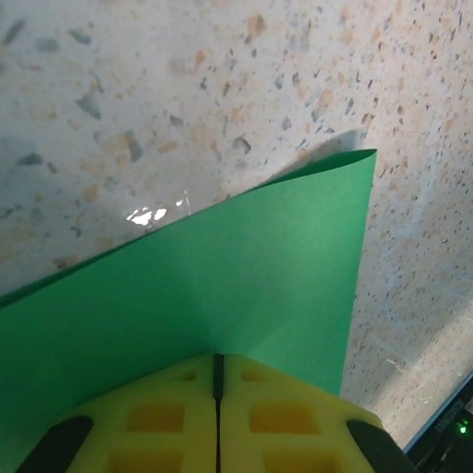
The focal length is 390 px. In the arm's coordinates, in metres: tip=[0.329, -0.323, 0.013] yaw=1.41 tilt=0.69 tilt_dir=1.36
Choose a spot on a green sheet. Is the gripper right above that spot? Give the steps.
Green sheet: at (251, 276)
Spot straight below the gripper: (213, 370)
Gap right in the picture ~ 0.009 m
Gap up in the picture ~ 0.025 m
Picture right, in the arm's axes = (cos(yaw), sin(yaw)) = (cos(1.41), sin(1.41)) = (0.160, 0.987)
Picture up, in the arm's axes = (-sin(yaw), cos(yaw)) = (-0.987, 0.160)
Move = gap right * picture right + gap up * picture up = 0.009 * (0.160, 0.987) + 0.025 * (-0.987, 0.160) = (-0.023, 0.013) m
Target = tip + move = (0.329, -0.323) + (-0.023, 0.013) = (0.306, -0.310) m
Distance to move = sqrt((-0.023)**2 + 0.013**2) = 0.026 m
Lined up (within 0.02 m)? 0.026 >= 0.02, so no
